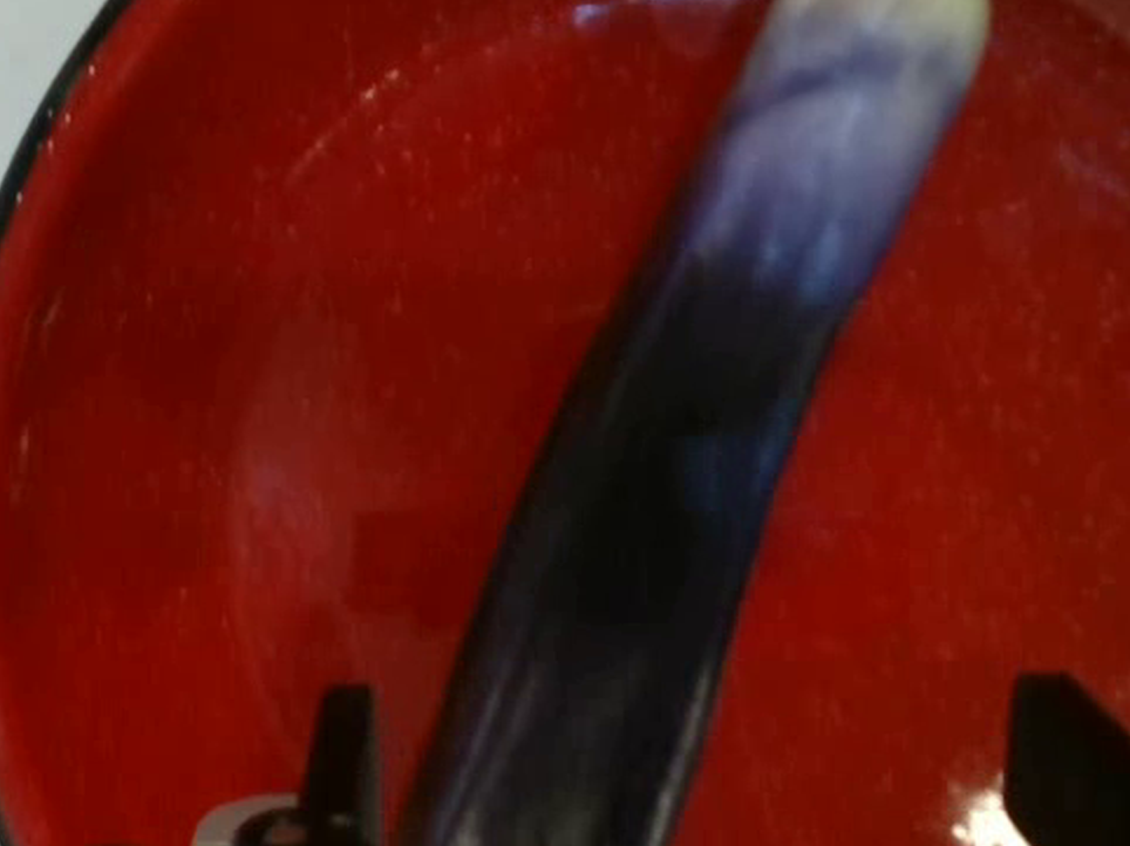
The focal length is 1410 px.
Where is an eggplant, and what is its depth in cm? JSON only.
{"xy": [725, 378], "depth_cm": 20.7}
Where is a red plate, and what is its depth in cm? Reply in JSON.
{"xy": [261, 378], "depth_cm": 23.8}
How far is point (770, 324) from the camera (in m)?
0.205
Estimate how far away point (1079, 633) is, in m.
0.237
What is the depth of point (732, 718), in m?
0.241
